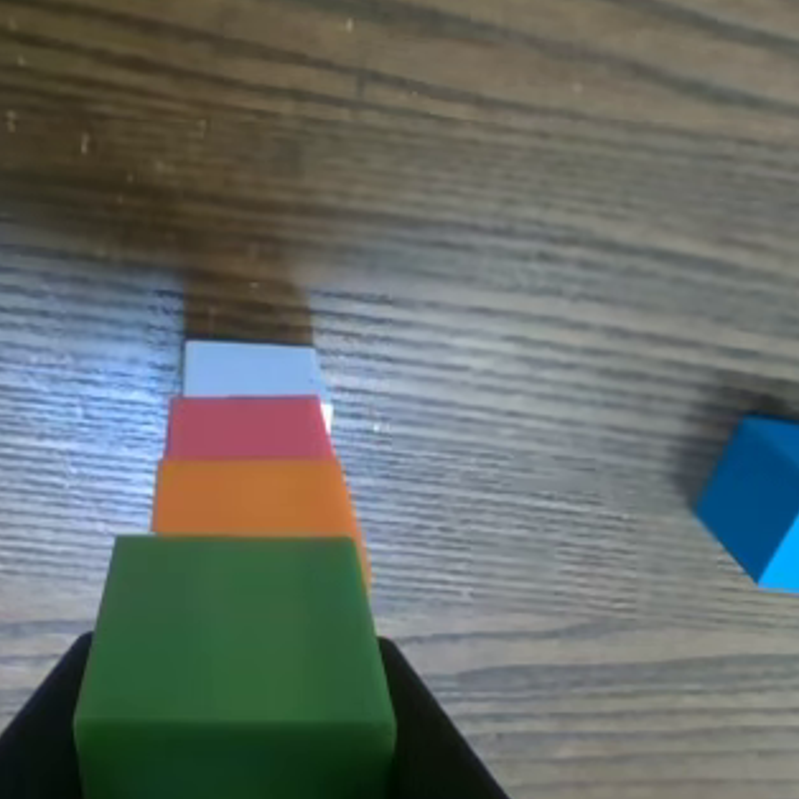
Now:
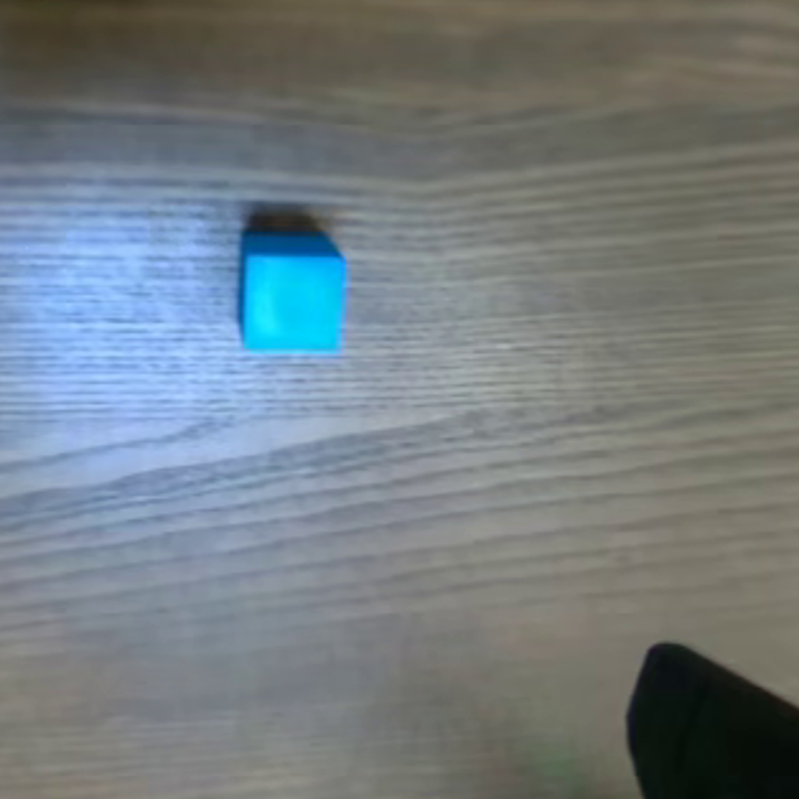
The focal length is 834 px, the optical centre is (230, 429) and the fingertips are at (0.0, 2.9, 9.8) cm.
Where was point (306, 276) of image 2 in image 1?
out of view
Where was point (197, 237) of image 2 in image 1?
[684, 412]
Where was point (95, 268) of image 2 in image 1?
[544, 432]
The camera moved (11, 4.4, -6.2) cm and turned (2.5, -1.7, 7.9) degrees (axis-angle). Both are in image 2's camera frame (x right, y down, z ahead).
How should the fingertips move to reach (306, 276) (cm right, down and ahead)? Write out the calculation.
Match in image 1: out of view, so can't triangulate
Depth ≈ 21.4 cm
Right of the camera = (x - centre x) * depth / focal length = (306 - 230) * 21.4 / 834 = 2.0 cm
Down from the camera = (y - centre y) * depth / focal length = (276 - 429) * 21.4 / 834 = -3.9 cm
Offset = (right, down, depth) - fingertips = (2.0, -3.9, 21.4) - (0.0, 2.9, 9.8) = (2.0, -6.8, 11.6) cm
If I closed now, would that point be between the fingertips? no
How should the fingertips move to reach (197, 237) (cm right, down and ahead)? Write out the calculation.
Match in image 1: (684, 412)
Lens distortion: small
Corrected for the turn = (684, 412) rotated by (-2.5, 1.7, -7.9) degrees = (712, 383)
Parallax in x = 712 - 197 = 515 px
Pixels from centre = 712 - 230 = 482 px
Depth = (focal length * move right - pixels from centre * move ahead) / parallax = (834 * 11 - 482 * (-6.2)) / 515 = (9174 - (-2988.4)) / 515 = 12162.4 / 515 = 23.6 cm
Right of the camera = (x - centre x) * depth / focal length = (197 - 230) * 23.6 / 834 = -0.9 cm
Down from the camera = (y - centre y) * depth / focal length = (237 - 429) * 23.6 / 834 = -5.4 cm
Offset = (right, down, depth) - fingertips = (-0.9, -5.4, 23.6) - (0.0, 2.9, 9.8) = (-0.9, -8.3, 13.8) cm
If I closed now, would that point be between the fingertips? no
